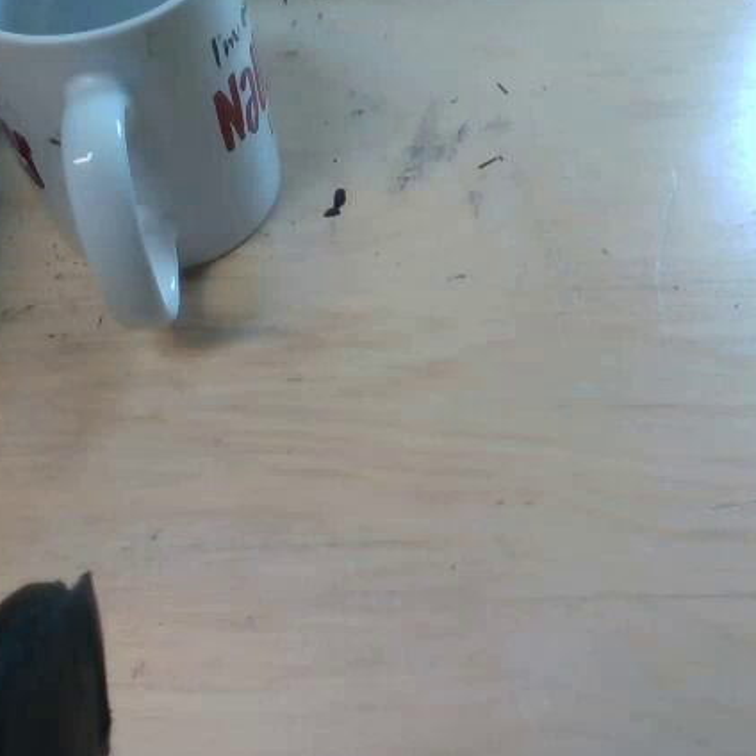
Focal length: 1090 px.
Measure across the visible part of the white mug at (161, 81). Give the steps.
Actual span ≈ 7.7 cm
Endpoints: (18, 153), (253, 36)
Apparent span = √((253 − 18)² + (153 − 36)²) = 263 px
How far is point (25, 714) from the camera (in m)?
0.086
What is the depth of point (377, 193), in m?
0.375
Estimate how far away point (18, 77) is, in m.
0.294
